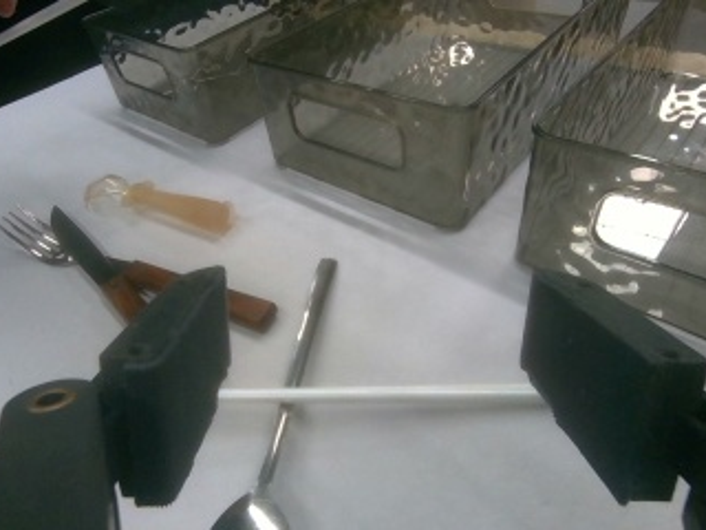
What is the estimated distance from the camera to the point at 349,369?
218mm

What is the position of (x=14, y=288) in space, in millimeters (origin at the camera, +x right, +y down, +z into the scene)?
(-204, 14, 278)

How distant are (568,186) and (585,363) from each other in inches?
5.67

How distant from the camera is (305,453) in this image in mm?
192

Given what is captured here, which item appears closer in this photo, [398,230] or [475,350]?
[475,350]

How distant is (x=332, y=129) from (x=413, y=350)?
15.7cm

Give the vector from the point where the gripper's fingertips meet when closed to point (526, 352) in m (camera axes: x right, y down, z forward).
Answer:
(0.032, 0.012, -0.010)

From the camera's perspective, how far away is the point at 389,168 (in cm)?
27.3

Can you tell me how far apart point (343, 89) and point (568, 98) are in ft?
0.361

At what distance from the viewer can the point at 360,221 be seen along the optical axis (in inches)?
11.48

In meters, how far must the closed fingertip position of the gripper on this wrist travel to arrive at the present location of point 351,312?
0.131

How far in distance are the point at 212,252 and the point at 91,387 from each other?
22.5 cm

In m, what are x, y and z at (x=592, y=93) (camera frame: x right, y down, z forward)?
(0.122, -0.087, 0.249)

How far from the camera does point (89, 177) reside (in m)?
0.359

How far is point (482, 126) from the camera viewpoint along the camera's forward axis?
0.792ft

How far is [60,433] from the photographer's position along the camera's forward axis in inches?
2.20

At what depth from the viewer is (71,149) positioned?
39.3 cm

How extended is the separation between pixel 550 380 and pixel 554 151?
136 mm

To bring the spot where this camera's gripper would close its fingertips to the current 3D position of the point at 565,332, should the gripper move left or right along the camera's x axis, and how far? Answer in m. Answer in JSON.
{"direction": "right", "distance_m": 0.034}

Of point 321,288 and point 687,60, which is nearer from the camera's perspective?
point 321,288

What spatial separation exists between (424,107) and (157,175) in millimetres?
217

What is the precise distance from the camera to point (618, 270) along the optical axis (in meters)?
0.216

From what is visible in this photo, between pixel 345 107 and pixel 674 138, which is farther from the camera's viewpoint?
pixel 674 138

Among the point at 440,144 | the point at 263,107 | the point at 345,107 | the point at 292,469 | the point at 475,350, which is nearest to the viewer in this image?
the point at 292,469

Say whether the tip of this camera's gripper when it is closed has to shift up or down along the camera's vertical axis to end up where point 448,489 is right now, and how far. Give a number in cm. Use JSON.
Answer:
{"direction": "down", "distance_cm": 7.6}

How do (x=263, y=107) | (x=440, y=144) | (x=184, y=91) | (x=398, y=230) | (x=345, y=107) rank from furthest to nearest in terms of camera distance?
(x=184, y=91)
(x=263, y=107)
(x=398, y=230)
(x=345, y=107)
(x=440, y=144)

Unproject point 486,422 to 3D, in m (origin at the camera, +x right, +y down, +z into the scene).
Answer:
(0.053, 0.063, 0.195)
